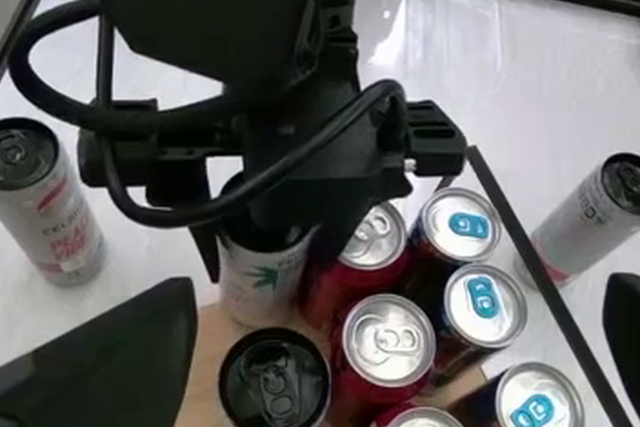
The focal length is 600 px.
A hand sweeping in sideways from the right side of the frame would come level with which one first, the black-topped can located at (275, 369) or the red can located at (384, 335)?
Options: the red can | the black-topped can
the red can
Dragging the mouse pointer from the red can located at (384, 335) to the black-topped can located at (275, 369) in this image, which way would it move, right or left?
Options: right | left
left
